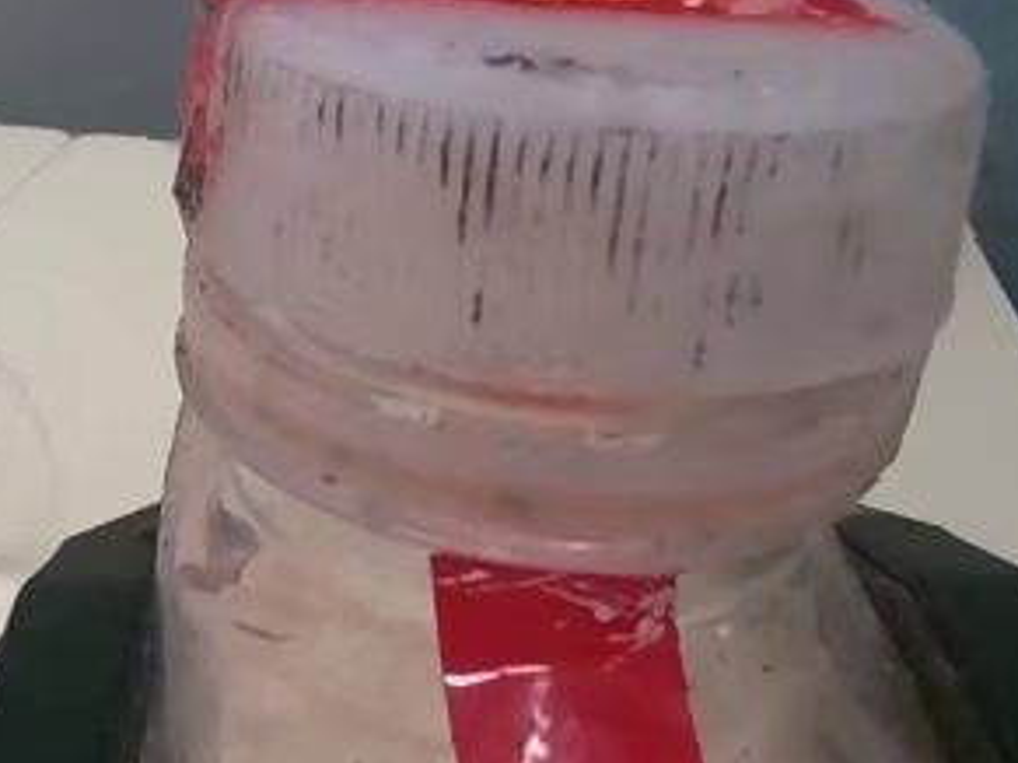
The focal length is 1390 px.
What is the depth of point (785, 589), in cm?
7.1
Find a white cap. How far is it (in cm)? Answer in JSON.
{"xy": [645, 239], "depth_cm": 5.7}
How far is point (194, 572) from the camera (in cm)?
7.1
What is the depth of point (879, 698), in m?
0.071
